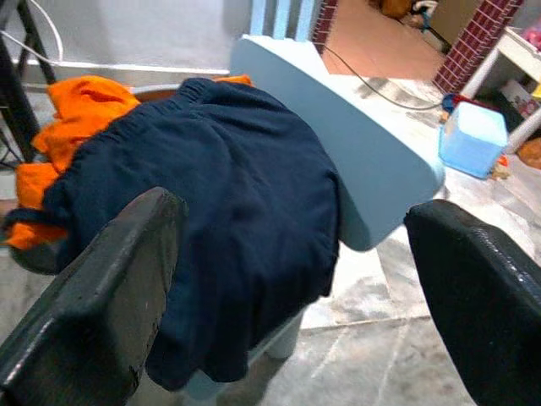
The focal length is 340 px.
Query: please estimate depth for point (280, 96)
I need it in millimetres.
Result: Approximately 512 mm.
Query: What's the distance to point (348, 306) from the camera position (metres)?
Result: Estimated at 0.972 m.
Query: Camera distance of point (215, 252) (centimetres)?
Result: Point (215, 252) sits about 29.4 cm away.
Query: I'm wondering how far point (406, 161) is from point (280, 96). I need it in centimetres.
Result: 21.0 cm or so.
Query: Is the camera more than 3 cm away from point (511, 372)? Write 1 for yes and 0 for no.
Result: 1
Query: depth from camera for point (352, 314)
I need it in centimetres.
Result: That's 95.9 cm.
